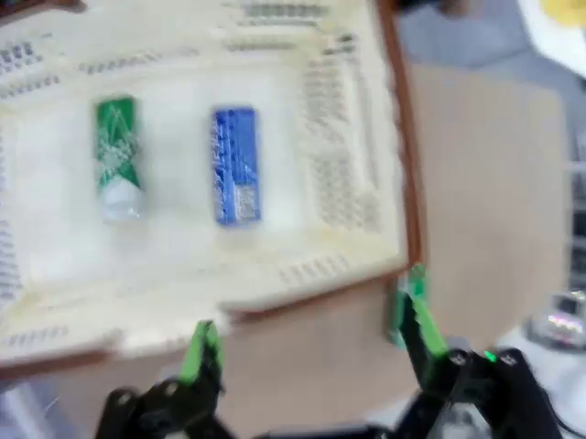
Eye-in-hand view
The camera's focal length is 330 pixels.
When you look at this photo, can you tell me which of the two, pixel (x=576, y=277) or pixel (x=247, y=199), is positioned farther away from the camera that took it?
Pixel (x=576, y=277) is further away.
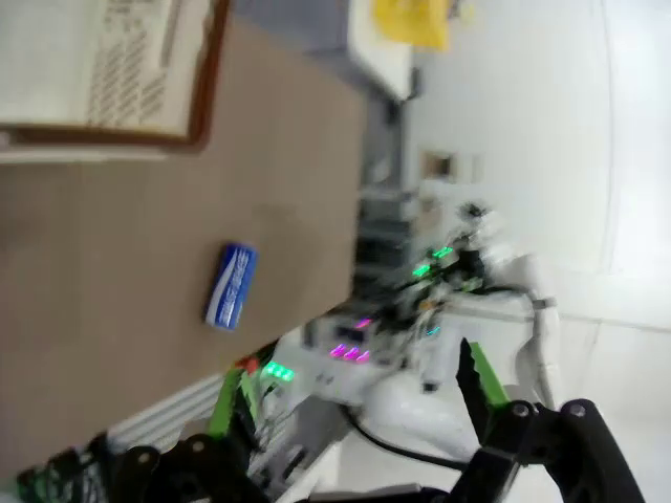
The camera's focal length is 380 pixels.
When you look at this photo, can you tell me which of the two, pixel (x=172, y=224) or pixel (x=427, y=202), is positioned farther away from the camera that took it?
Pixel (x=427, y=202) is further away.
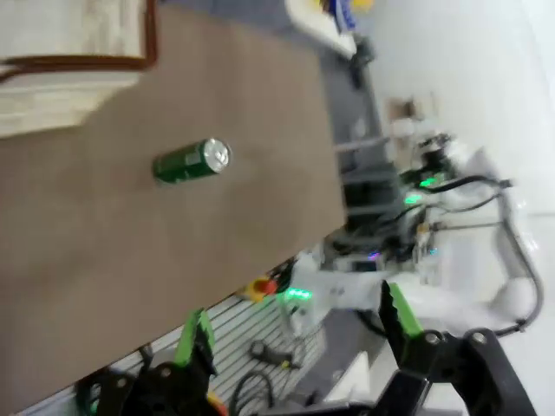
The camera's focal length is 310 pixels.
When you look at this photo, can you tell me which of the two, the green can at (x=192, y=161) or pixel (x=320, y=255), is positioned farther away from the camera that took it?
Pixel (x=320, y=255) is further away.
